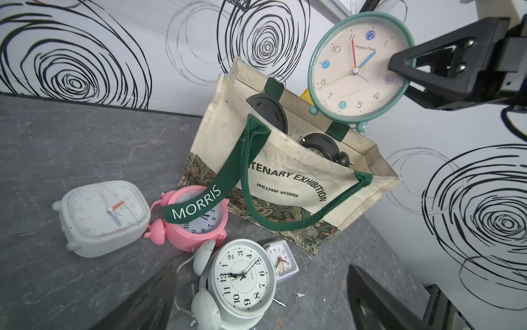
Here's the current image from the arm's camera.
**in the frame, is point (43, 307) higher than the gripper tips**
no

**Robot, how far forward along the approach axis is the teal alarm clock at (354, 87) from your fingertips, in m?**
0.200 metres

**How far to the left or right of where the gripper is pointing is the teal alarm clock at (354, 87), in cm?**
12.2 centimetres to the right

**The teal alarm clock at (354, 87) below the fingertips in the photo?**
no

